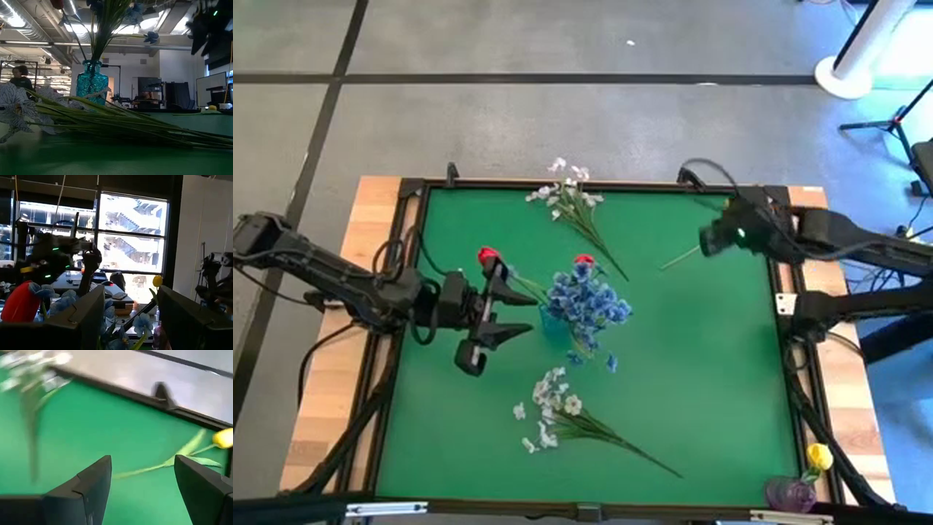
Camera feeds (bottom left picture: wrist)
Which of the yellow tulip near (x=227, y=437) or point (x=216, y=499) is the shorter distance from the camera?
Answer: point (x=216, y=499)
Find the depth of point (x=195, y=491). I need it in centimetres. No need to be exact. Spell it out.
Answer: eight centimetres
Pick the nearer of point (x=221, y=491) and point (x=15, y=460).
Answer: point (x=221, y=491)
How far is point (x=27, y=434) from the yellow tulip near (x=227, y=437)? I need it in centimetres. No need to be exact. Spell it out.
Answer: forty-three centimetres
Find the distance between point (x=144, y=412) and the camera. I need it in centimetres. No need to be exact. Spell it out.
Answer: thirty-seven centimetres
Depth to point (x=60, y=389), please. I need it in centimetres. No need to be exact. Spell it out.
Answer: forty-one centimetres
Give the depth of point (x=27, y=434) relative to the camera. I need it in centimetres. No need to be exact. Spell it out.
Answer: thirty-six centimetres
